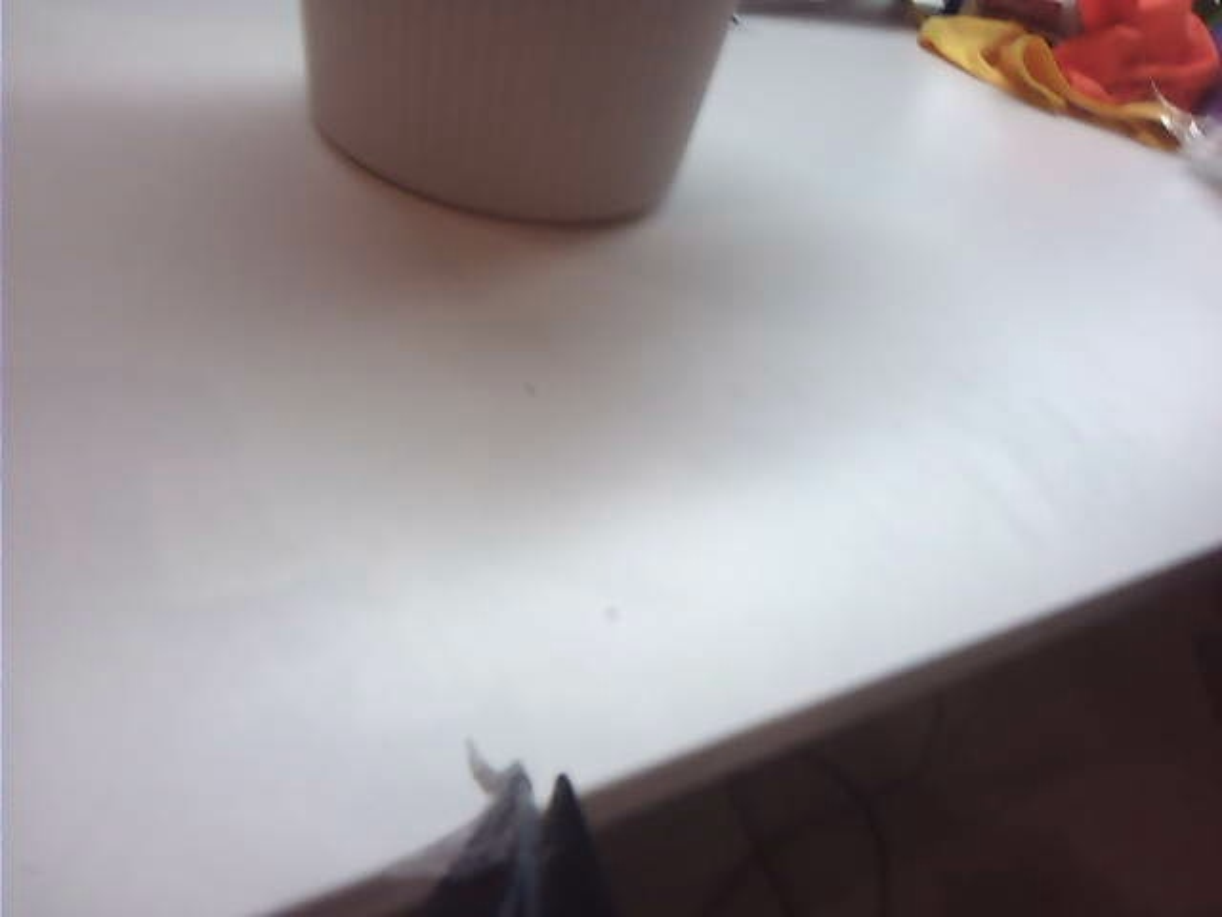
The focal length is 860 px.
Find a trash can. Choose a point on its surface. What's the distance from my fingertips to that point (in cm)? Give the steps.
Where the fingertips would meet: pixel (542, 808), depth ≈ 9.5 cm
Trash can: pixel (510, 106), depth ≈ 35.9 cm
Ahead = object depth - fingertip depth = 35.9 - 9.5 = 26.4 cm
Right of the fingertips ≈ -3.9 cm
Down from the fingertips ≈ -18.4 cm
Total distance = sqrt(ahead^2 + right^2 + down^2) = sqrt(26.4^2 + (-3.9)^2 + (-18.4)^2) = 32.4 cm
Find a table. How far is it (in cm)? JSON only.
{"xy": [571, 497], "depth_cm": 28.2}
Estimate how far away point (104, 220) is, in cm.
33.0
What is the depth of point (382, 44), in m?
0.355
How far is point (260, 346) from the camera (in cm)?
29.9
